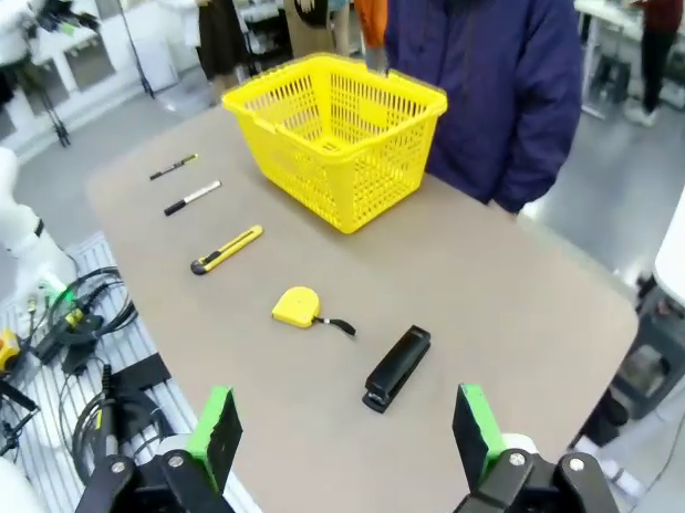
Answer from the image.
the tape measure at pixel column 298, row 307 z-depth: 57.0 cm
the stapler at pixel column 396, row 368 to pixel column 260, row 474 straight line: 21.3 cm
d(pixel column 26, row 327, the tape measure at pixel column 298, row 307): 74.7 cm
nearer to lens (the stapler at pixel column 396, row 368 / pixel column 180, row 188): the stapler at pixel column 396, row 368
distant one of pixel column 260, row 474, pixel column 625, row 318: pixel column 625, row 318
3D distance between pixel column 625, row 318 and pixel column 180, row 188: 90.6 cm
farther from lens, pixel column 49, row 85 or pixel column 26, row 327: pixel column 49, row 85
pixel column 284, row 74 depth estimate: 75.8 cm
